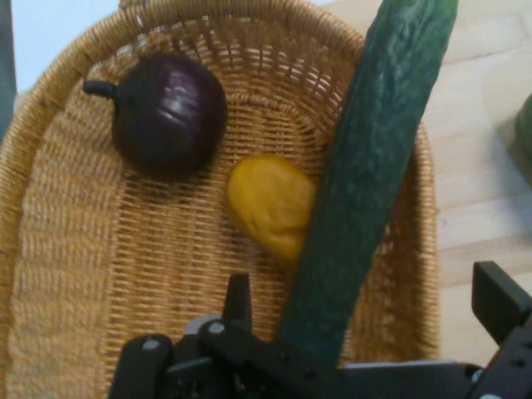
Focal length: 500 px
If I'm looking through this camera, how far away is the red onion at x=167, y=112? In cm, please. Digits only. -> 29.9
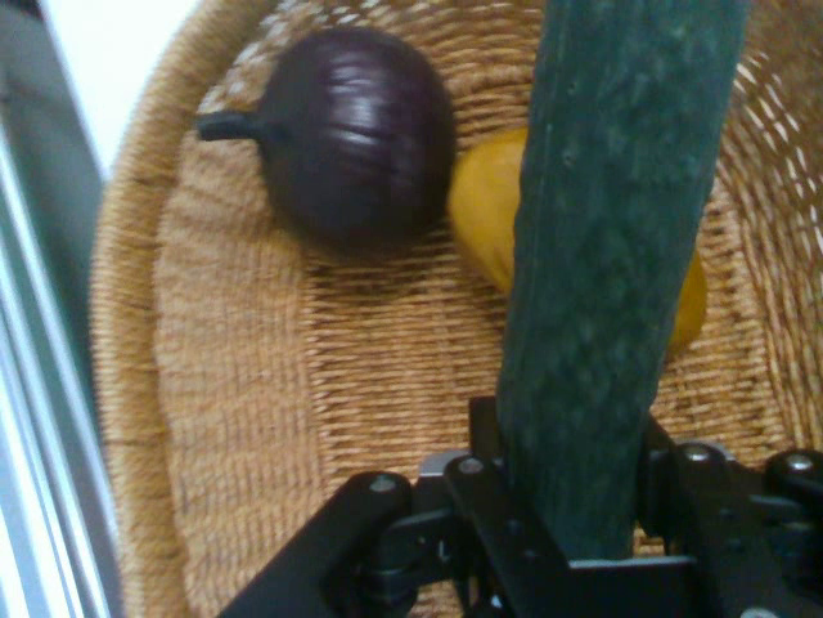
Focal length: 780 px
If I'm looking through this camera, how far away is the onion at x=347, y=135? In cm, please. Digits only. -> 24.9
